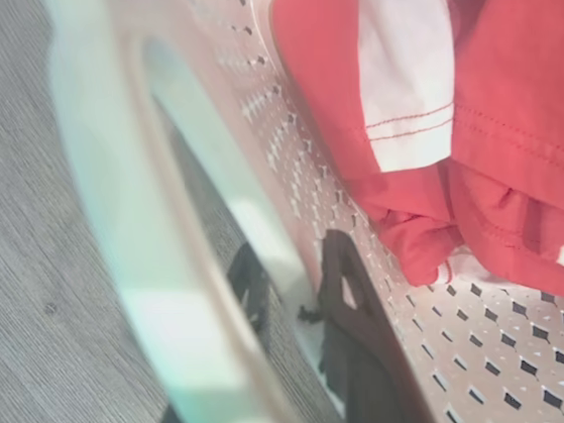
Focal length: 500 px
Q: Is the distance from the camera to the point at [553, 128] smaller than the distance from the camera to the point at [470, 274]? Return a boolean.
A: true
Q: How far from the camera would you say the point at [467, 219] is?
A: approximately 158 mm
Q: So how far away from us is the point at [421, 337] in this picture?
A: approximately 173 mm
Q: Estimate the true distance between the point at [470, 274] and the point at [421, 337].
A: approximately 32 mm
Q: From where this photo was taken, how far away is the point at [439, 111]?
A: approximately 141 mm
